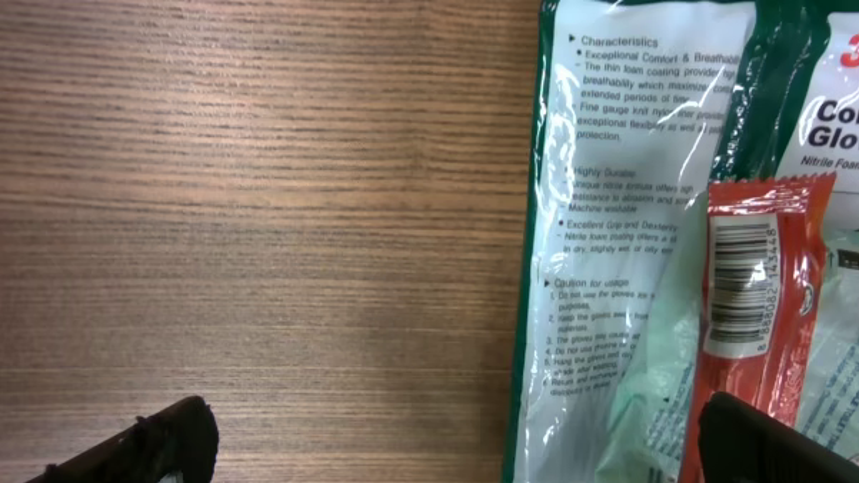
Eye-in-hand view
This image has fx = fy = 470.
wrist cam: the red pack at pixel (766, 249) above or below the jaws' center line, how far
Answer in inches. Answer in JSON. Positive means up.
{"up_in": 1.2}

wrist cam: the package at pixel (639, 56) above or below the jaws' center line, how far
Answer in inches. Answer in JSON. Count up as positive.
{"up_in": 2.6}

Determine the left-right offset of the red pack at pixel (766, 249) from the fingertips. Answer in inches. Answer in JSON. Positive means right.
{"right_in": 2.6}

Along the approach direction, how far is the package at pixel (639, 56) past the fingertips in inches? Answer in JSON.
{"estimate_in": 2.5}

Which direction, left or right, aligns the end effector with the package at pixel (639, 56)? Answer in JSON.
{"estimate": "right"}

